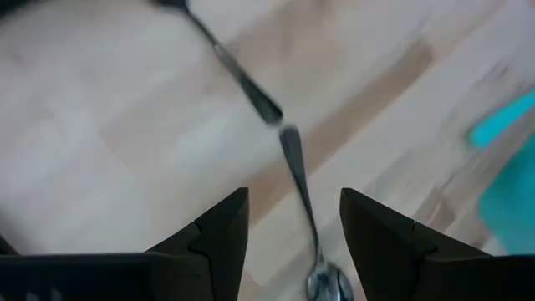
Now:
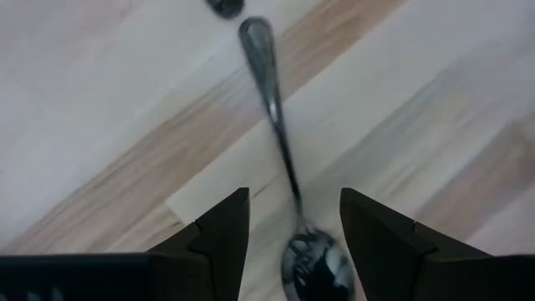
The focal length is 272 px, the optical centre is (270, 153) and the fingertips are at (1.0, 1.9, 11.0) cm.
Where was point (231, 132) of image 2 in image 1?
[273, 198]
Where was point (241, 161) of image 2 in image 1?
[279, 218]
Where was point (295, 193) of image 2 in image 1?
[315, 238]
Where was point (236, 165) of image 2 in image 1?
[275, 221]
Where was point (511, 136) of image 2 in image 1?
[436, 196]
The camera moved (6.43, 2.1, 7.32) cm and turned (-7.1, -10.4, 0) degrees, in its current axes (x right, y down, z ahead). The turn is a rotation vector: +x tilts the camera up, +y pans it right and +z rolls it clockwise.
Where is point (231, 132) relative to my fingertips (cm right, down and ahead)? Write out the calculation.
In image 1: (273, 198)
Lens distortion: small
Without the rotation = (273, 198) rotated by (7.1, 10.4, 0) degrees = (323, 164)
Shift in x = 323 - 231 = 92 px
Pixels from centre = 323 - 270 = 53 px
Depth = (focal length × move right - pixels from centre × move ahead) / shift = (272 × 6.43 - 53 × 7.32) / 92 = (1748.96 - 387.96) / 92 = 1361 / 92 = 14.8 cm
Right of the camera = (x - centre x) × depth / focal length = (231 - 270) × 14.8 / 272 = -2.1 cm
Down from the camera = (y - centre y) × depth / focal length = (132 - 153) × 14.8 / 272 = -1.1 cm
From the fingertips = (right, down, depth) - fingertips = (-2.1, -1.1, 14.8) - (1.0, 1.9, 11.0) = (-3.1, -3.0, 3.8) cm
Would the fingertips close on that exact spot? no
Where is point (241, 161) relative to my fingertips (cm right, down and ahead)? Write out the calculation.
In image 1: (279, 218)
Lens distortion: small
Without the rotation = (279, 218) rotated by (7.1, 10.4, 0) degrees = (329, 184)
Shift in x = 329 - 241 = 88 px
Pixels from centre = 329 - 270 = 59 px
Depth = (focal length × move right - pixels from centre × move ahead) / shift = (272 × 6.43 - 59 × 7.32) / 88 = (1748.96 - 431.88) / 88 = 1317.08 / 88 = 15.0 cm
Right of the camera = (x - centre x) × depth / focal length = (241 - 270) × 15.0 / 272 = -1.6 cm
Down from the camera = (y - centre y) × depth / focal length = (161 - 153) × 15.0 / 272 = 0.4 cm
From the fingertips = (right, down, depth) - fingertips = (-1.6, 0.4, 15.0) - (1.0, 1.9, 11.0) = (-2.6, -1.5, 4.0) cm
Would the fingertips close on that exact spot? no
